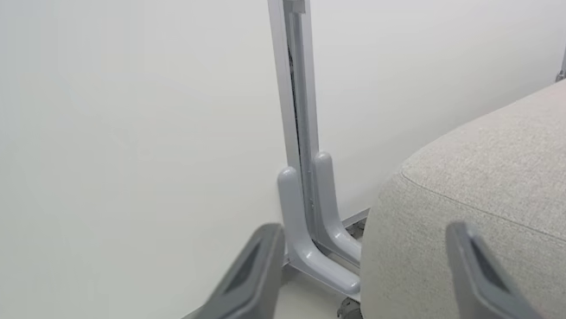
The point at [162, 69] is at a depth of 561 millimeters.
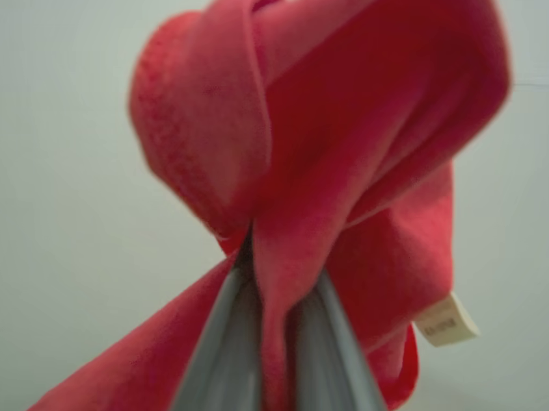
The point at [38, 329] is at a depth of 559 millimeters.
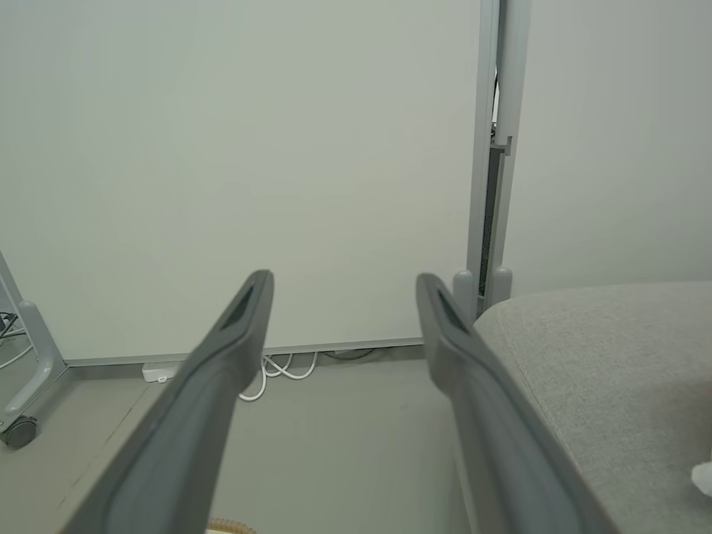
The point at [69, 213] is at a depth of 688 millimeters.
